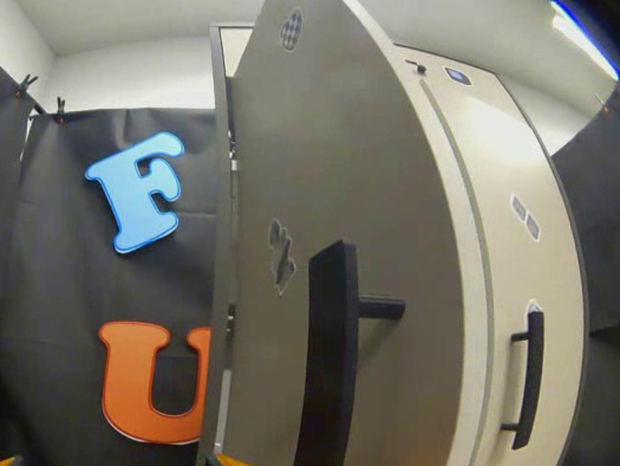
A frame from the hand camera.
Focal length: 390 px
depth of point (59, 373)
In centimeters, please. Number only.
58.2

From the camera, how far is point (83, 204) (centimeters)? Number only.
79.3

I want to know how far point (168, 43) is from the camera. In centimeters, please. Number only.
165.8

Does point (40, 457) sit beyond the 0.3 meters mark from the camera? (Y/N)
Y

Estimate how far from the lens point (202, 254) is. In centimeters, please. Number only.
83.3

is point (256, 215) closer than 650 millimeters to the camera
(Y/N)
Y

